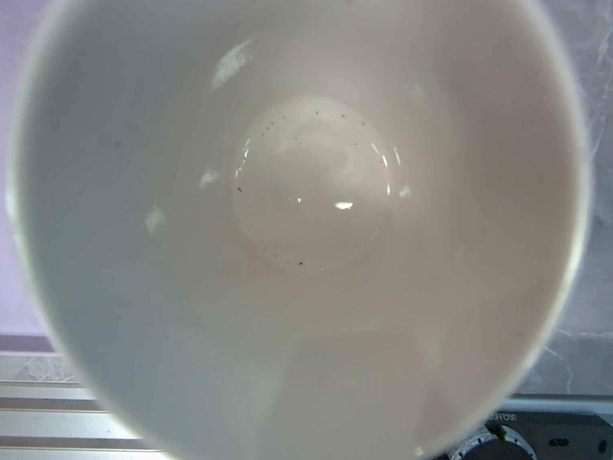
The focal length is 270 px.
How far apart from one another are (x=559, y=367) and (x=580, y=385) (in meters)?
0.023

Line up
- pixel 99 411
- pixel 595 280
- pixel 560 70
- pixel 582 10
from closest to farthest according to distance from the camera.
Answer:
pixel 560 70
pixel 582 10
pixel 595 280
pixel 99 411

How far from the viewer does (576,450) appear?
0.651 feet

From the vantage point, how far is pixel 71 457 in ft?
0.722

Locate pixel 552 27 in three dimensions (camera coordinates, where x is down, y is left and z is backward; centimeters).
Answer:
(-12.7, -16.6, -17.1)

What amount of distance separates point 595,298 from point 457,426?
0.784 feet

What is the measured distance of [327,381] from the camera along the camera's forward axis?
2.69 inches

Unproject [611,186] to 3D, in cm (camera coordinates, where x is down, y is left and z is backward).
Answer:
(-2.9, -22.1, -18.2)

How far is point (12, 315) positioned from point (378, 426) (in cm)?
26.5

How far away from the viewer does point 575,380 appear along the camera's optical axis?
20.0 cm

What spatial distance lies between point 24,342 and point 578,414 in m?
0.418

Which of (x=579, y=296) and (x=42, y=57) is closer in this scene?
(x=42, y=57)

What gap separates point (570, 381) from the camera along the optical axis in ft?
0.656

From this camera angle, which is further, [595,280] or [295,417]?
[595,280]

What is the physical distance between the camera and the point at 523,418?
20.0 centimetres

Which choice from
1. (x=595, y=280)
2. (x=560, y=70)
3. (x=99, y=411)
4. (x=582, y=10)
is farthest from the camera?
(x=99, y=411)

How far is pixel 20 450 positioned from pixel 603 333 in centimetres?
45.2

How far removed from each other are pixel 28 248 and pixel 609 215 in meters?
0.300

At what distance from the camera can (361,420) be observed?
60 mm

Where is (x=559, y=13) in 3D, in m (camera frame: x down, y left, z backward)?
(-0.135, -0.170, -0.170)

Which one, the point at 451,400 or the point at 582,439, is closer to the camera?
the point at 451,400

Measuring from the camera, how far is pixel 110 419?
21.6cm

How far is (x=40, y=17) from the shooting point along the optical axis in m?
0.179
